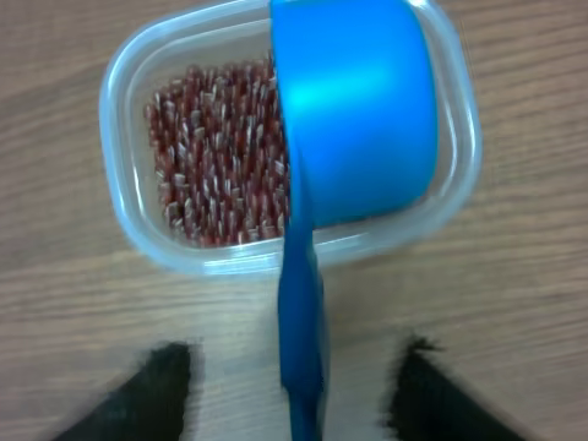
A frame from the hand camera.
The direct distance between the spot at (534, 183) and the blue plastic handled scoop located at (358, 110) works out to 6.6 in.
The straight-line distance between the small dark red-brown beans located at (211, 154) and the spot at (353, 281) is 4.3 in.
The distance from the spot at (169, 143) to the spot at (126, 241) is 3.2 in.
The blue plastic handled scoop located at (358, 110) sits 5.0 in from the camera.
From the viewpoint of this photo, the small dark red-brown beans located at (211, 154) is 7.6 in away.
The straight-line distance between the spot at (417, 82) and the spot at (288, 39) is 1.7 in.
Of the spot at (534, 183) and the spot at (437, 191), the one with the larger depth is the spot at (534, 183).
The depth of the spot at (353, 281) is 9.3 in.
